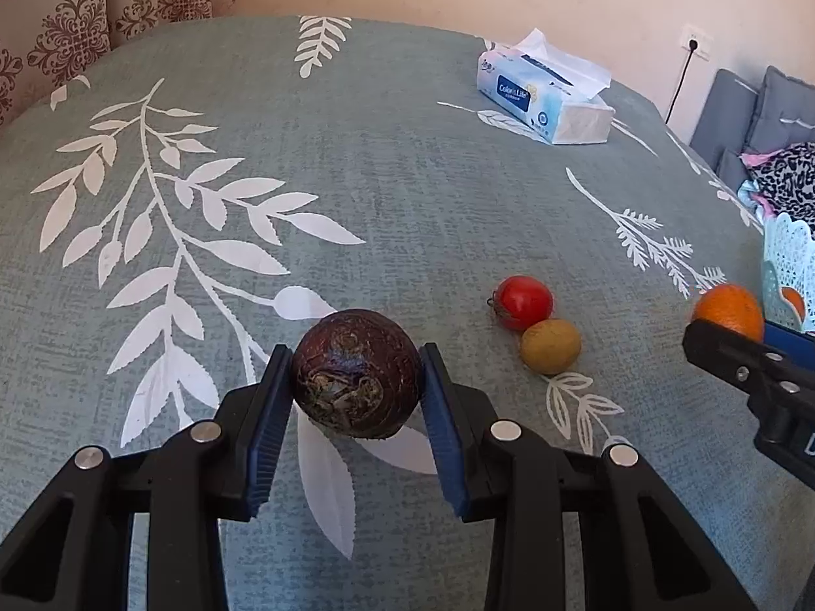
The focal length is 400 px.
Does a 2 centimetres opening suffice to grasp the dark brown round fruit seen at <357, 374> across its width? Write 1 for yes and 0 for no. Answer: 0
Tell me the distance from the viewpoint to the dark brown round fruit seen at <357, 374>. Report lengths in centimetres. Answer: About 10.0 centimetres.
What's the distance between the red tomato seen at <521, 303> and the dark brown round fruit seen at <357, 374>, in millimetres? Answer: About 96 millimetres.
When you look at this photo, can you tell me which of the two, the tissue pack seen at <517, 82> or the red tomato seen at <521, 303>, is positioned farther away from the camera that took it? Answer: The tissue pack.
